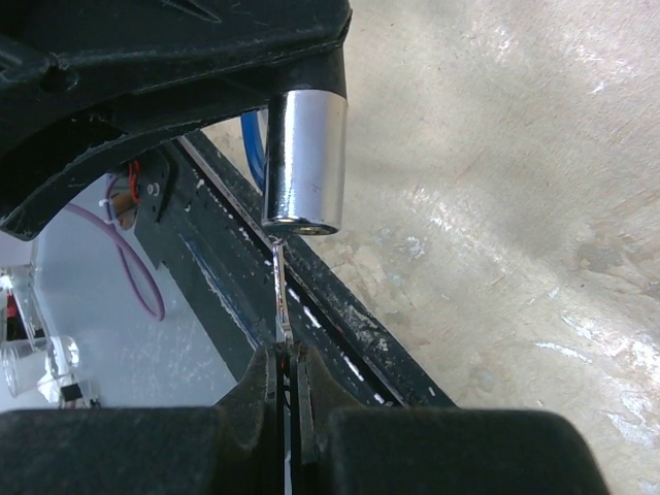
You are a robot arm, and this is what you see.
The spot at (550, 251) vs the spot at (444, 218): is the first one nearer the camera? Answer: Yes
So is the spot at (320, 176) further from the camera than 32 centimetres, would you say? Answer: No
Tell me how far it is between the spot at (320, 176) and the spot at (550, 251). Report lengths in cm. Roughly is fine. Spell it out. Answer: Twelve centimetres
